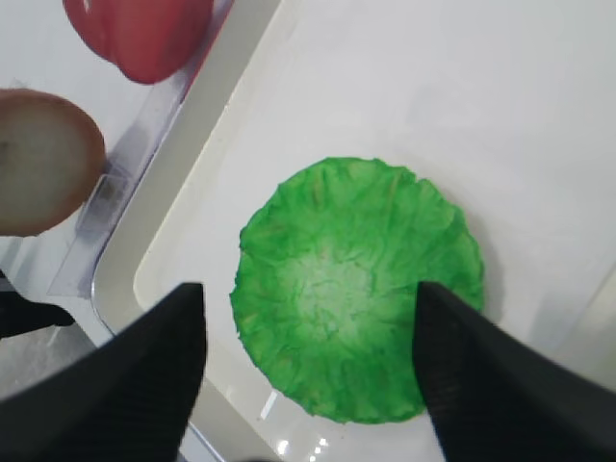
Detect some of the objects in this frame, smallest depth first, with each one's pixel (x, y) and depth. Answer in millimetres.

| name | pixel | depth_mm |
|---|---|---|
| green toy lettuce | [330, 269] | 175 |
| white plastic tray | [508, 108] | 218 |
| red toy pepper | [149, 40] | 261 |
| brown toy vegetable | [53, 157] | 297 |
| white plastic tray | [40, 49] | 395 |

